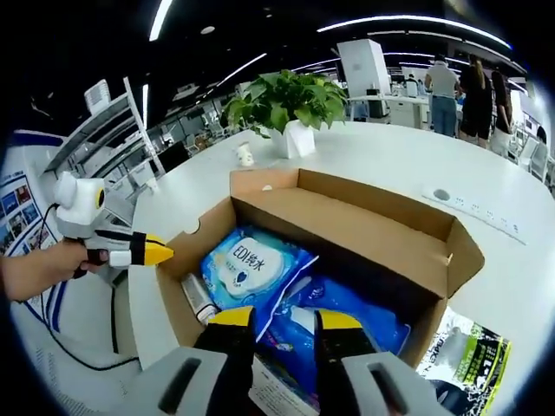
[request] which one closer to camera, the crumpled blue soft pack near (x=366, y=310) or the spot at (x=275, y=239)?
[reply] The crumpled blue soft pack near (x=366, y=310).
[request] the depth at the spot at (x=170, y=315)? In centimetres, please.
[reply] Around 13.7 centimetres.
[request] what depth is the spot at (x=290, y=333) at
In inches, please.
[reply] Around 5.0 inches.
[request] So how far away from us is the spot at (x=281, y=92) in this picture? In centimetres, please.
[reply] Around 41.3 centimetres.
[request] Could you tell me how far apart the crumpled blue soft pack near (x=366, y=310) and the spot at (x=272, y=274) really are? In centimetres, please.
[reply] Around 9.6 centimetres.
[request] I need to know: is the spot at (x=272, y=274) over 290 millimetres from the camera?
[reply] No.
